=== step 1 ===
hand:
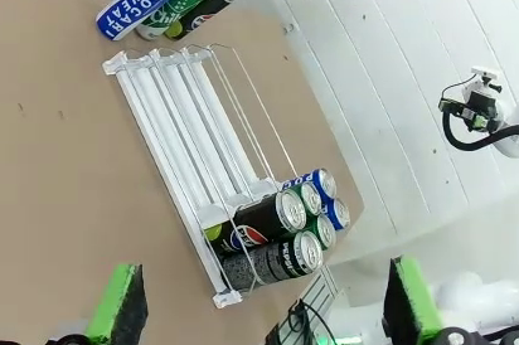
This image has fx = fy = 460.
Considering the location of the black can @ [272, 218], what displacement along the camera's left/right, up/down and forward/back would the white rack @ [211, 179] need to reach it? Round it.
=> 7 cm right, then 3 cm down, then 15 cm back
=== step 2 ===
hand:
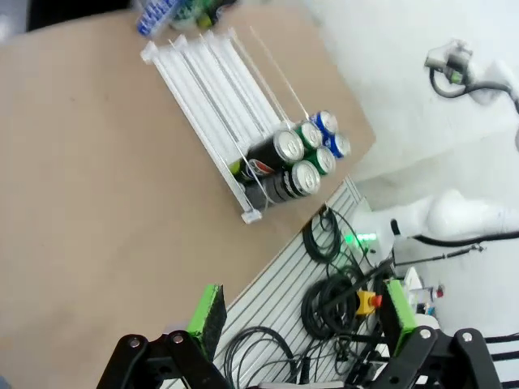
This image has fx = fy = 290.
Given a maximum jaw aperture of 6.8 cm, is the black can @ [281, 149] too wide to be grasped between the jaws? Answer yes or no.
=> no
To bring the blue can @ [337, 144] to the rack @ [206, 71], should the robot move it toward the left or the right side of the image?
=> left
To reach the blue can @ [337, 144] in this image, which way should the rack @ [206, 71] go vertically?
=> down
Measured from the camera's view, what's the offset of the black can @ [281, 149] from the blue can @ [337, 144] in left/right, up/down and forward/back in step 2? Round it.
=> 12 cm left, then 3 cm down, then 11 cm back
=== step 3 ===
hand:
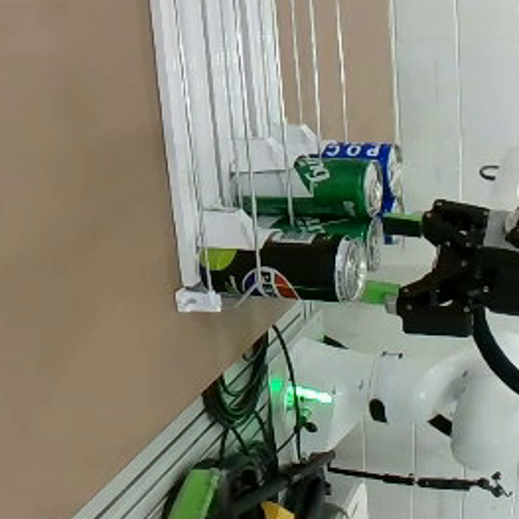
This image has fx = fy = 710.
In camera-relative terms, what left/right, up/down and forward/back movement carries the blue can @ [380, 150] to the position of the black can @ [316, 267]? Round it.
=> 6 cm left, then 11 cm down, then 12 cm back
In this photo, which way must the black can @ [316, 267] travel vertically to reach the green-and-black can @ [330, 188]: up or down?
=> up
